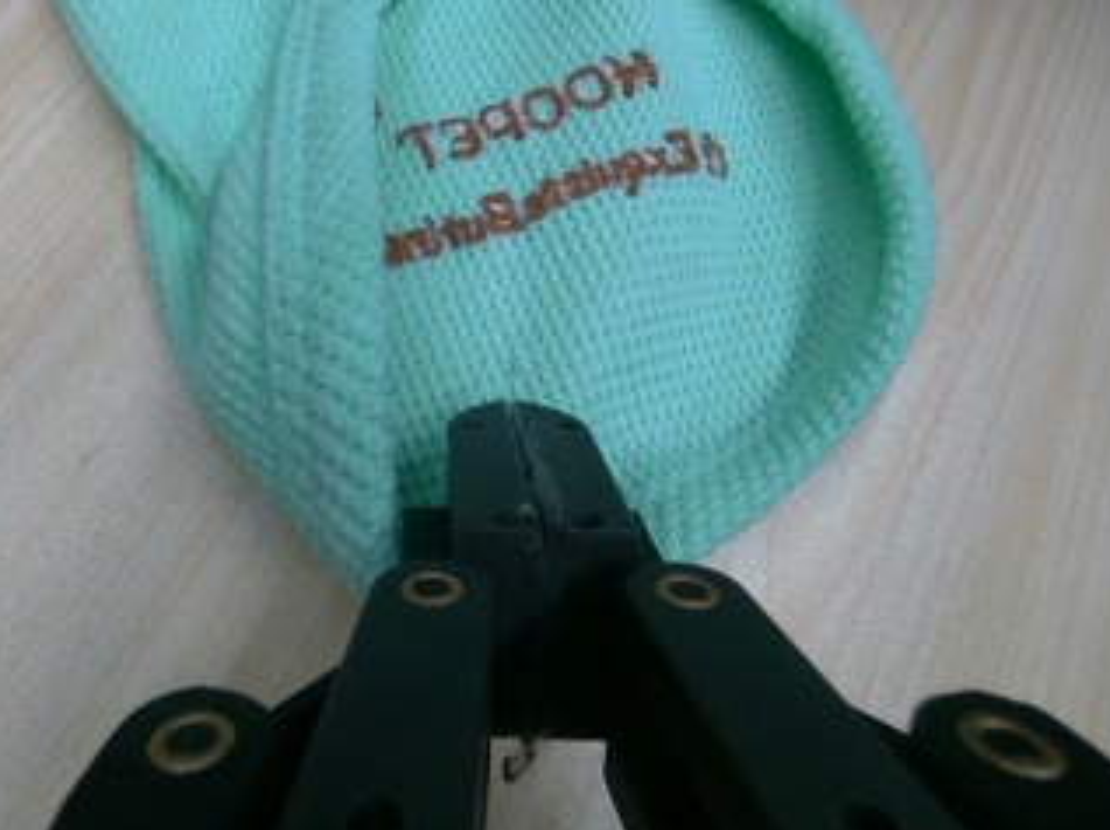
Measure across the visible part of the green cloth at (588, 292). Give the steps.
Physical size ≈ 12.0 cm
Endpoints: (162, 292), (926, 292)
Size in the image = 926 - 162 = 764 px
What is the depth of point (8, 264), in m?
0.117
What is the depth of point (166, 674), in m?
0.102
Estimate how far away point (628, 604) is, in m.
0.070
